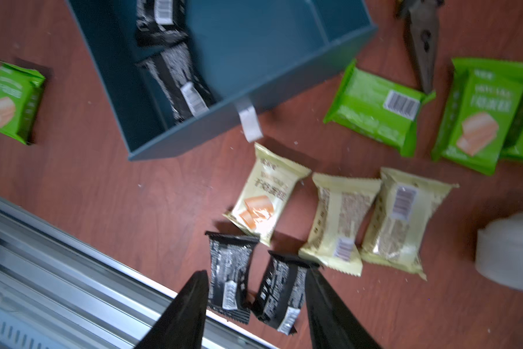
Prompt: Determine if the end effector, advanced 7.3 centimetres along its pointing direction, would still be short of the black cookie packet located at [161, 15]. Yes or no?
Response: Yes.

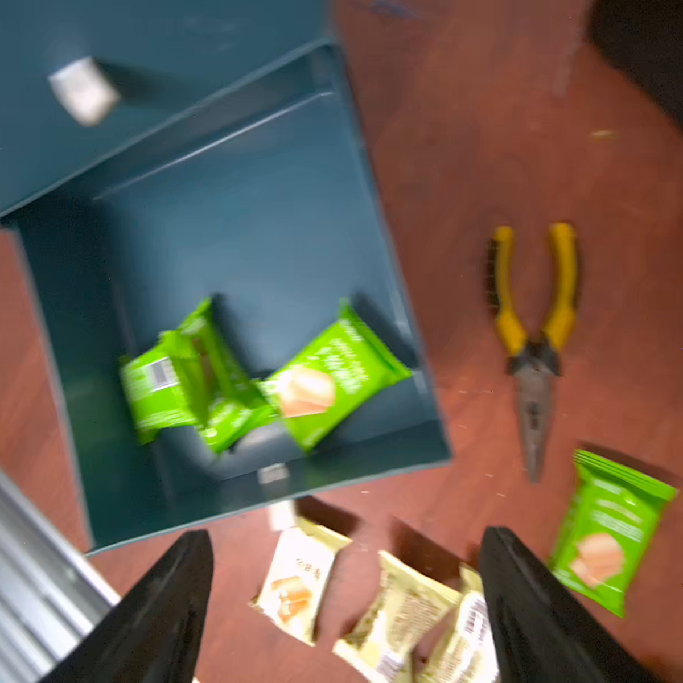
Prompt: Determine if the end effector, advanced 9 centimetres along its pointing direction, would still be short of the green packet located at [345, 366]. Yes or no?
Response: Yes.

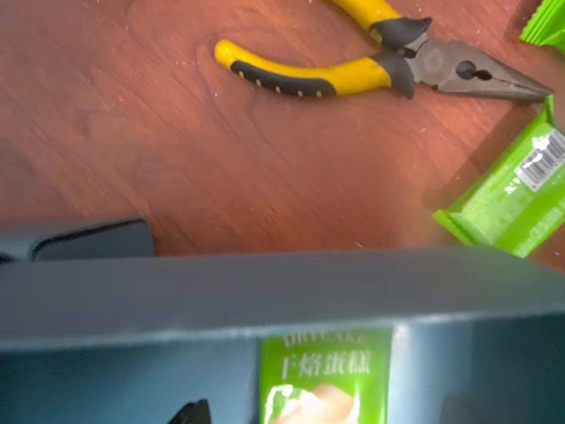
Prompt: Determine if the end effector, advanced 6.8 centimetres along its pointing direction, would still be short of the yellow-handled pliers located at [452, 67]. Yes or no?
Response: Yes.

